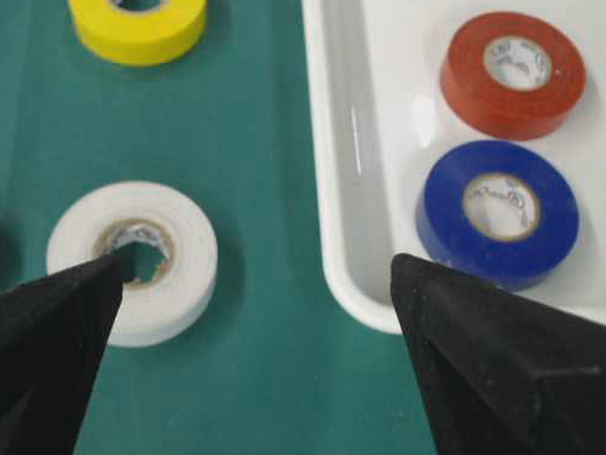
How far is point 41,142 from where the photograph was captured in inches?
15.32

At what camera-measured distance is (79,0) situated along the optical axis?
16.22 inches

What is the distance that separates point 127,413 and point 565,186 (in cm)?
22.9

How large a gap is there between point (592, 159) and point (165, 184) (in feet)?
0.72

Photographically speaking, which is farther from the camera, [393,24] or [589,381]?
[393,24]

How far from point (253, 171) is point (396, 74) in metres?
0.10

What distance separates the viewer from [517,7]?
462 mm

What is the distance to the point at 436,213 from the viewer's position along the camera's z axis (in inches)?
14.53

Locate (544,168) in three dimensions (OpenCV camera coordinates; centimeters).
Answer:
(11.7, -2.8, 38.6)

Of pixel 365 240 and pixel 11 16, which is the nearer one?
pixel 365 240

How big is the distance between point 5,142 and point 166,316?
5.16 inches

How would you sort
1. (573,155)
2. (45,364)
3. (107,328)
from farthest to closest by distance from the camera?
(573,155) → (107,328) → (45,364)

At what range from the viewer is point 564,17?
0.46m

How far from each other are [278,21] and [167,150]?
0.346 ft

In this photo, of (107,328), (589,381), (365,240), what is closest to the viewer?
(589,381)

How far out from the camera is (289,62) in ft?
1.41

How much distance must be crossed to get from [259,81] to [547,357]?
0.34m

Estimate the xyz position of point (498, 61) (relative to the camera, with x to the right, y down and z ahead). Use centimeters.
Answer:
(10.6, -9.0, 43.2)

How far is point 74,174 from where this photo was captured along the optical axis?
0.38 m

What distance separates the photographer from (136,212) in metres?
0.36

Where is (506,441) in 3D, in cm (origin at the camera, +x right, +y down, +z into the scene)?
(3.1, 3.3, 12.1)

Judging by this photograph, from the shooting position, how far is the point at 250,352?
1.143 ft

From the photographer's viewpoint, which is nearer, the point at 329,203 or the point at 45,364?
the point at 45,364
